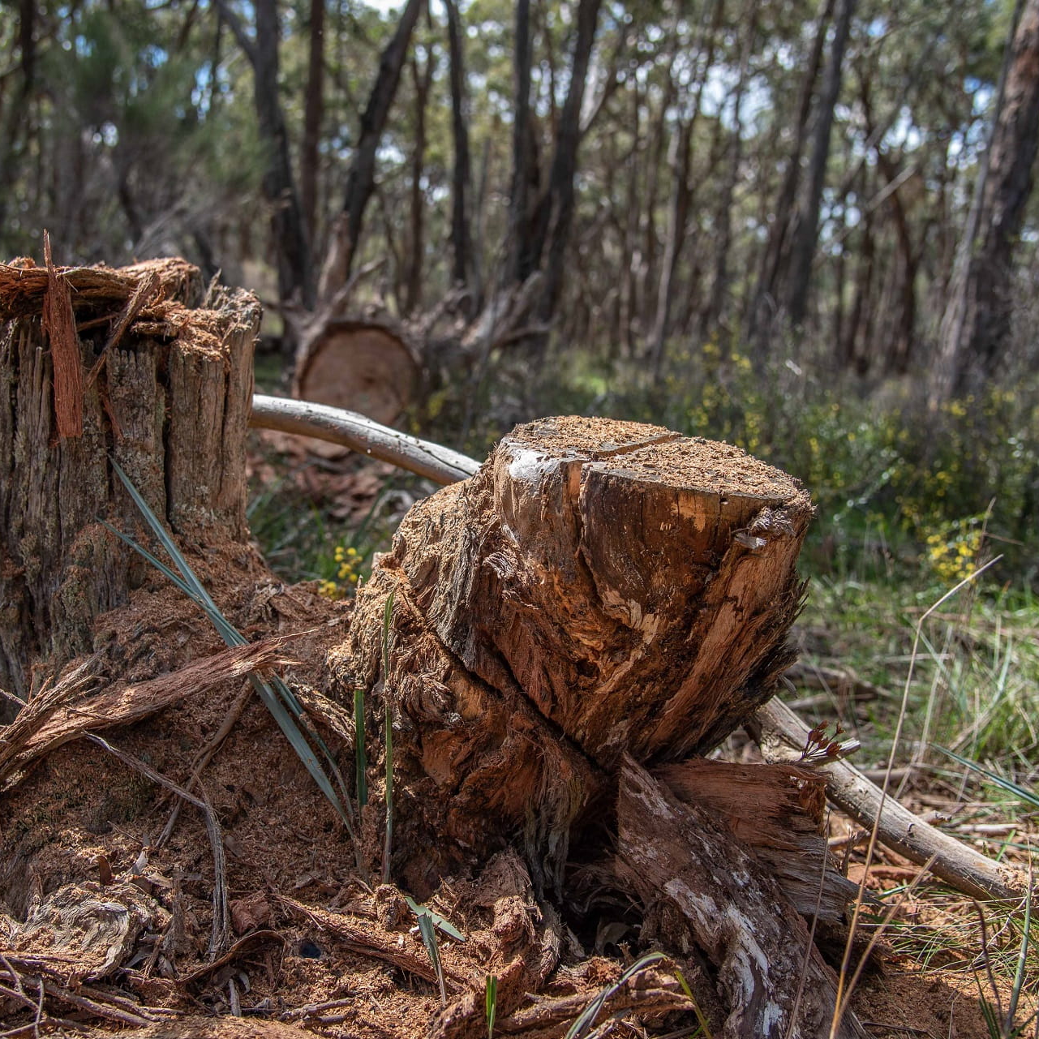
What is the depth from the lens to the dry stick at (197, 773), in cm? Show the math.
Edges: (251, 679), (153, 846)
Real size across the view ≈ 38.4 cm
Size in the image = √((251 − 153)² + (846 − 679)²) = 194 px
Focal length ≈ 960 px
Depth = focal length × real size ÷ size in the image = 960 × 38.4 ÷ 194 = 190.0 cm
